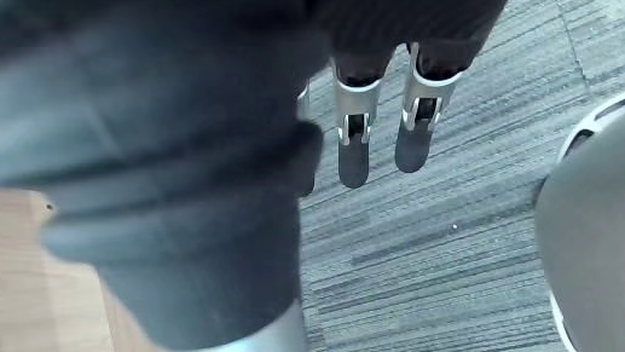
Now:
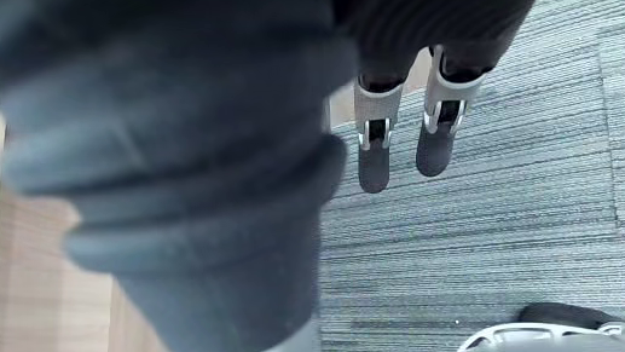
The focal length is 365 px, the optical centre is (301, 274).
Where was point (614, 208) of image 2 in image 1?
[580, 69]
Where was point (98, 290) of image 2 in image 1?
[89, 303]
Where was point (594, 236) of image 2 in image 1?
[567, 102]
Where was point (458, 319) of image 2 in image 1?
[456, 224]
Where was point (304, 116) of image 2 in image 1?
on the gripper
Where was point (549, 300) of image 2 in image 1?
[539, 178]
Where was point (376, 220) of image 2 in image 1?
hidden
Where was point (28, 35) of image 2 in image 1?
on the gripper
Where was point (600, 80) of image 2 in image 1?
out of view
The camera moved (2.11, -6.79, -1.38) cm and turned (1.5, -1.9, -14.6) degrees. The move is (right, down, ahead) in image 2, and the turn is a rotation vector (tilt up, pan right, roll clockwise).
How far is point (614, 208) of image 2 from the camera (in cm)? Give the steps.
In image 1: (580, 69)
Lens distortion: small
Without the rotation = (580, 69) rotated by (-1.5, 1.9, 14.6) degrees = (639, 155)
Shift in y = 155 - 208 = -53 px
Pixels from centre = 155 - 274 = -119 px
Depth = (focal length * move down - pixels from centre * move ahead) / shift = (365 * (-6.79) - (-119) * (-1.38)) / (-53) = (-2478.35 - 164.22) / (-53) = -2642.57 / (-53) = 49.9 cm
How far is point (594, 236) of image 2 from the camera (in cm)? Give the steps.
In image 1: (567, 102)
Lens distortion: small
Without the rotation = (567, 102) rotated by (-1.5, 1.9, 14.6) degrees = (618, 184)
Shift in y = 184 - 236 = -52 px
Pixels from centre = 184 - 274 = -90 px
Depth = (focal length * move down - pixels from centre * move ahead) / shift = (365 * (-6.79) - (-90) * (-1.38)) / (-52) = (-2478.35 - 124.2) / (-52) = -2602.55 / (-52) = 50.0 cm
